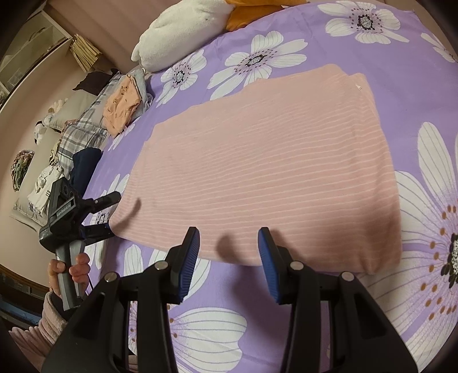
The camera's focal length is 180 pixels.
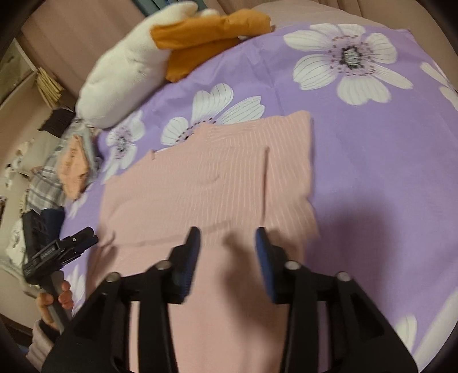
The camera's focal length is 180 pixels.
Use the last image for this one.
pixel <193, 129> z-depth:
30.0 centimetres
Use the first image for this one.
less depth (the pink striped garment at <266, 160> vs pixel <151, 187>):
the pink striped garment at <266, 160>
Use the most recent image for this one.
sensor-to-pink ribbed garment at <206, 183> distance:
21.9 centimetres
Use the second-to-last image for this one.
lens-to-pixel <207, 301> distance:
13.7 centimetres
